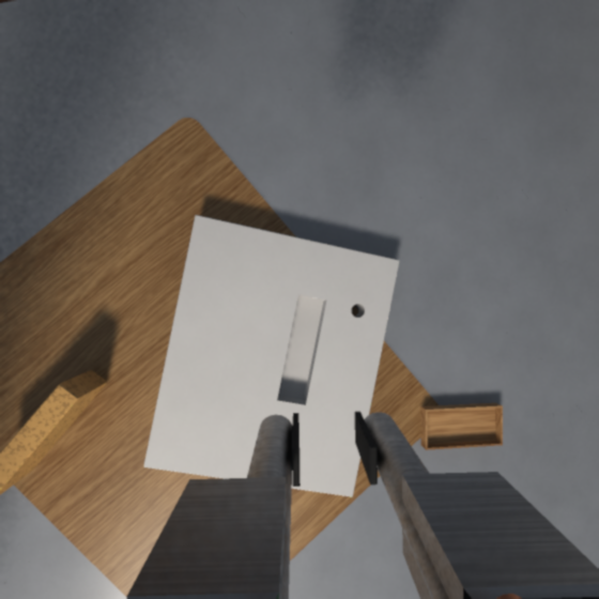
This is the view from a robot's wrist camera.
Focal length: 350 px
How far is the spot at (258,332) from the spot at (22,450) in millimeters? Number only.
188
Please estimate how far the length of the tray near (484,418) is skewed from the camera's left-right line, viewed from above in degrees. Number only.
1
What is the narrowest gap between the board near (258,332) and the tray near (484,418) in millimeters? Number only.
55
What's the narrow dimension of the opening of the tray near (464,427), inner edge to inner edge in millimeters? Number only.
34
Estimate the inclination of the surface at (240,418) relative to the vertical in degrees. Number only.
90
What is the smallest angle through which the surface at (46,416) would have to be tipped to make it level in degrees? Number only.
0
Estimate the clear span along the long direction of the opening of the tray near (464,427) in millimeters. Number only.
73
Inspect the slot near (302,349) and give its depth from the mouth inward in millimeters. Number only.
16
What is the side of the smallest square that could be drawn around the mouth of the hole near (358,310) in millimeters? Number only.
12
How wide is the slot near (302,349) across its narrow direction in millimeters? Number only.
25
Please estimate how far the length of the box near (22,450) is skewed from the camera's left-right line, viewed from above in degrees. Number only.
50
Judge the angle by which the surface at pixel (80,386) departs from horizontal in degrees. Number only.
90
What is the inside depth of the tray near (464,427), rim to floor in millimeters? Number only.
8
